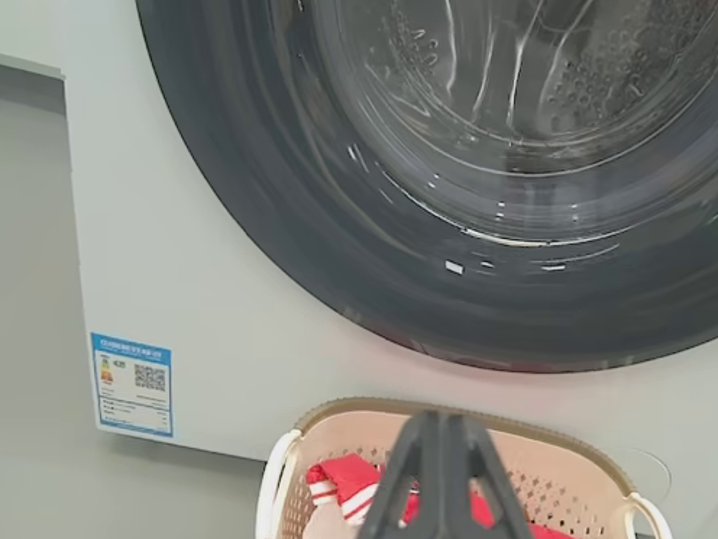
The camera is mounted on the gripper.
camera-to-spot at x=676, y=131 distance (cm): 38
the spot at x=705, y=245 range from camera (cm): 37
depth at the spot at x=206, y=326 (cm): 50
